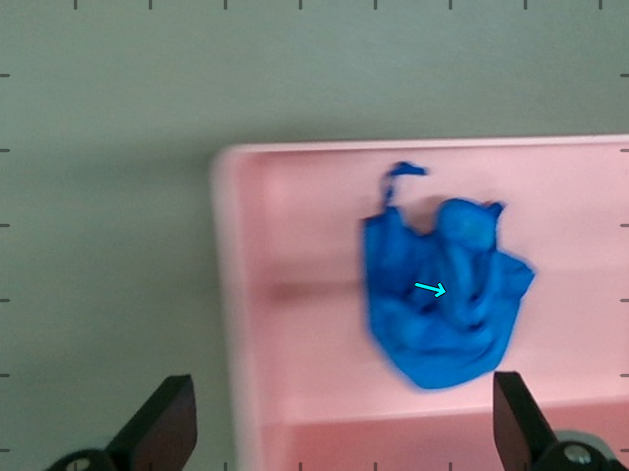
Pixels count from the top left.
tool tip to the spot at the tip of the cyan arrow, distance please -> Something like 183 millimeters.
